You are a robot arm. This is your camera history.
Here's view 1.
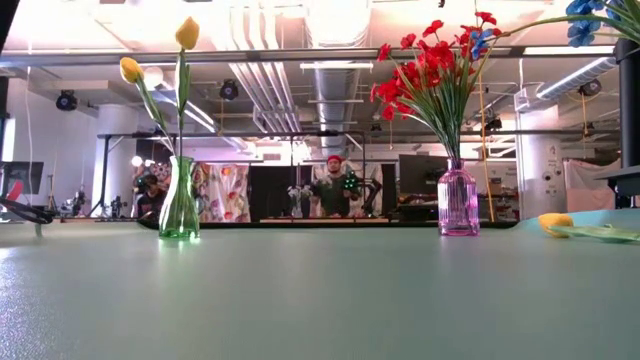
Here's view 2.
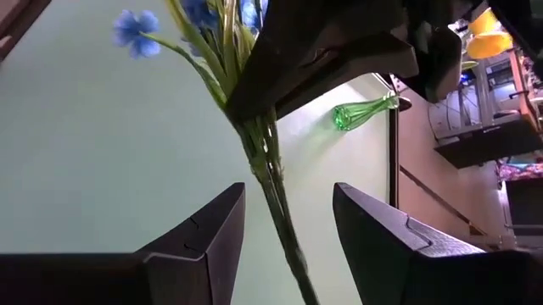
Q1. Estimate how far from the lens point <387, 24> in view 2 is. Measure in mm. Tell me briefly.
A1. Somewhere near 103mm.

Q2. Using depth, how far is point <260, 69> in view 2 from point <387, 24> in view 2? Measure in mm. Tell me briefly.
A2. The distance is about 53mm.

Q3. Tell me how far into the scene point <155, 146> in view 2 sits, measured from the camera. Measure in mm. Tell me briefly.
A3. The depth is 364mm.

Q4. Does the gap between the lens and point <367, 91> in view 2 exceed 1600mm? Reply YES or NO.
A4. NO.

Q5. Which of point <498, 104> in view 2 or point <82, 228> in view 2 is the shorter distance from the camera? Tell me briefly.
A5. Point <82, 228> in view 2, I think.

